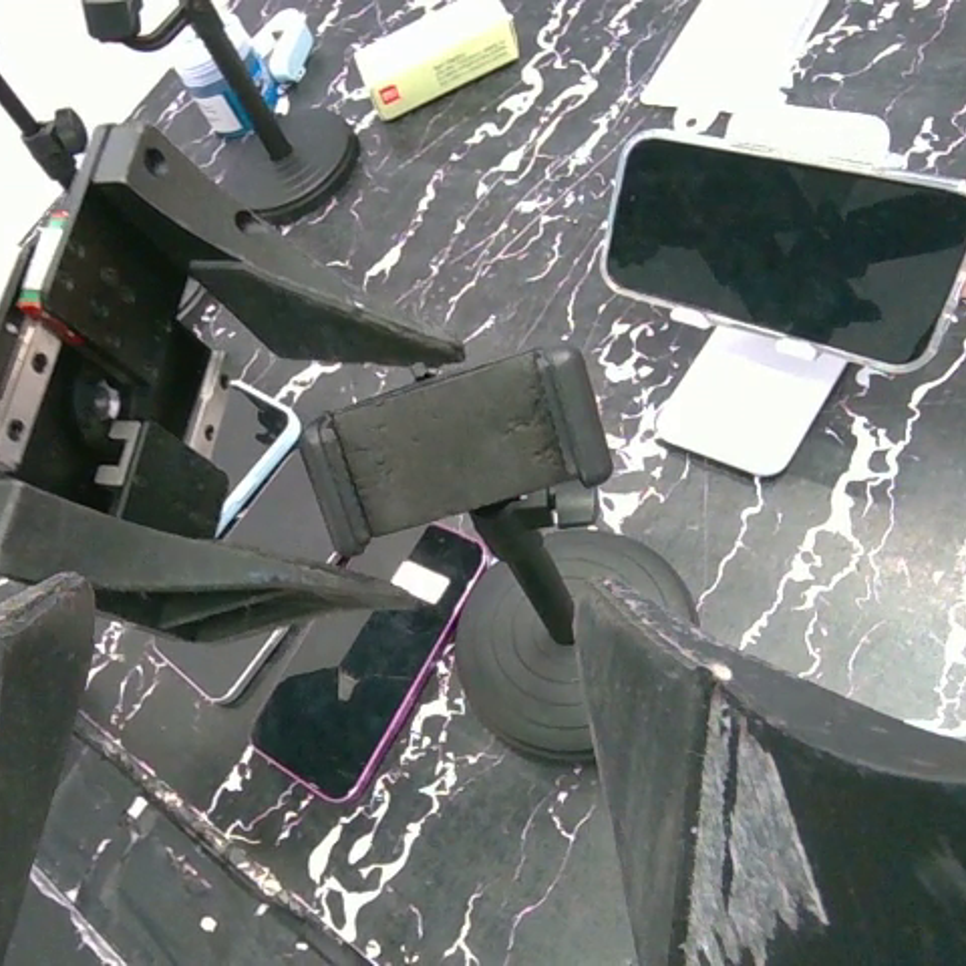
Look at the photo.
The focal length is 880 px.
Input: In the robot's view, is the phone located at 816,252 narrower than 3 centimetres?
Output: no
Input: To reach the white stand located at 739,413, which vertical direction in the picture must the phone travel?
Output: down
